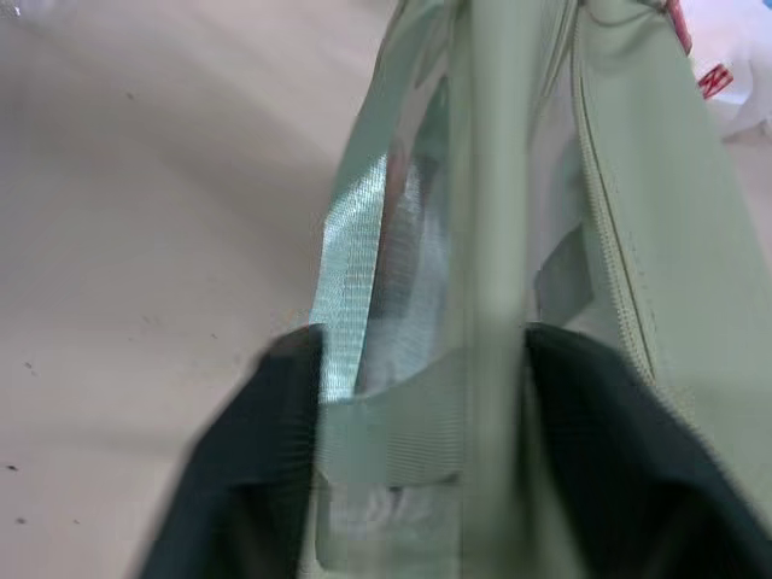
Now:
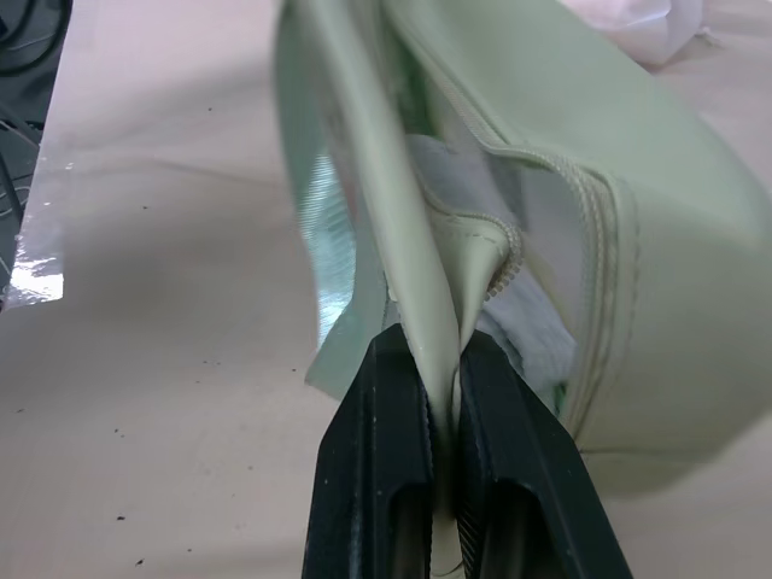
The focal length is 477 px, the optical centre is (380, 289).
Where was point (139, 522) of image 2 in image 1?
[25, 491]
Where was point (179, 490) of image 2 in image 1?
[78, 467]
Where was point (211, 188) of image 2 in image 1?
[204, 112]
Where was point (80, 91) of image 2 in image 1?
out of view
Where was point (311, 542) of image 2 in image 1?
on the gripper
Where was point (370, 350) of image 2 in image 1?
on the gripper
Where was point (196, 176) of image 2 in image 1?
[191, 88]
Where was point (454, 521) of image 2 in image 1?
on the gripper
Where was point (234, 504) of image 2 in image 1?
[132, 499]
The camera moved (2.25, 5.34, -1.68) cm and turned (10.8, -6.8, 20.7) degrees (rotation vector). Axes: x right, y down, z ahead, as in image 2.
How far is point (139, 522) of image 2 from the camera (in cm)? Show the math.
In image 1: (25, 491)
Lens distortion: small
Corrected for the turn = (25, 491) rotated by (-10.8, 6.8, -20.7) degrees = (180, 701)
Shift in y = 701 - 522 = 179 px
Pixels from centre = 701 - 289 = 412 px
Depth = (focal length * move down - pixels from centre * move ahead) / shift = (477 * 5.34 - 412 * (-1.68)) / 179 = (2547.18 - (-692.16)) / 179 = 3239.34 / 179 = 18.1 cm
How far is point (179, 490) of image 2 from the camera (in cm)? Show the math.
In image 1: (78, 467)
Lens distortion: small
Corrected for the turn = (78, 467) rotated by (-10.8, 6.8, -20.7) degrees = (223, 657)
Shift in y = 657 - 490 = 167 px
Pixels from centre = 657 - 289 = 368 px
Depth = (focal length * move down - pixels from centre * move ahead) / shift = (477 * 5.34 - 368 * (-1.68)) / 167 = (2547.18 - (-618.24)) / 167 = 3165.42 / 167 = 19.0 cm
